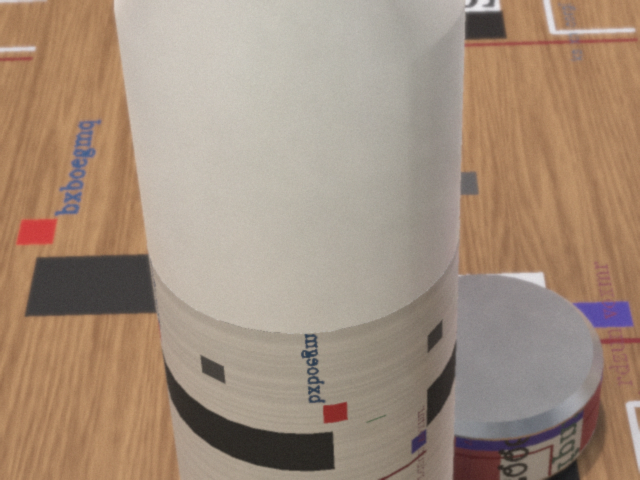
From the camera, pixel (478, 380) is more distant than pixel (429, 363) by 12.1 cm.
From the camera, pixel (18, 147) is more distant than pixel (197, 367) by 29.9 cm.
From the camera, pixel (33, 301) is more distant than the can at (521, 380) by 9.3 cm.
